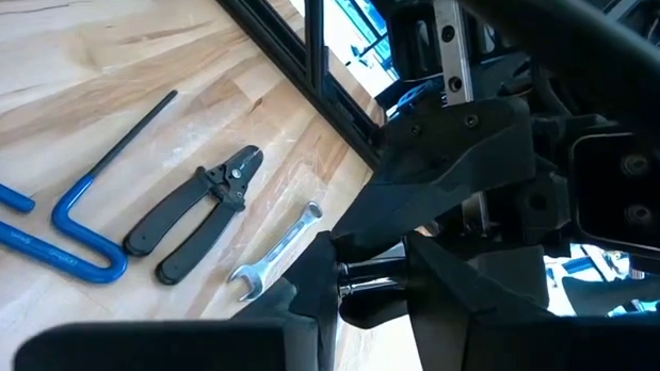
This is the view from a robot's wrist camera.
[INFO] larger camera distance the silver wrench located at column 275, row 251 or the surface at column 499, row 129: the silver wrench located at column 275, row 251
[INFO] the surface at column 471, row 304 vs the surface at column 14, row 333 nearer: the surface at column 471, row 304
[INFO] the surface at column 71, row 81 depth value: 25.8 cm
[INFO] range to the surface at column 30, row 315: 18.2 cm
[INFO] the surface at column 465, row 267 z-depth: 7.7 cm
